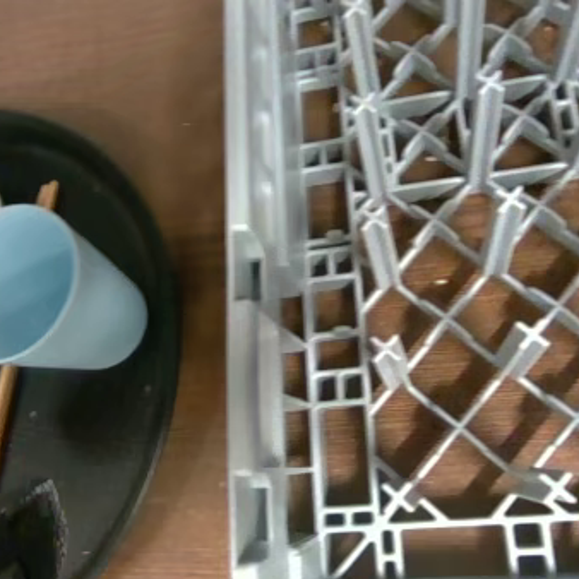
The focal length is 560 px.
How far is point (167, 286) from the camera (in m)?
0.321
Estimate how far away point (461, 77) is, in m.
0.301
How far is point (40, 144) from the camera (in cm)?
38.1
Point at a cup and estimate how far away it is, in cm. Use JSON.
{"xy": [43, 309], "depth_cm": 31.1}
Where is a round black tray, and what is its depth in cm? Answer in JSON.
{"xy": [89, 417], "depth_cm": 32.6}
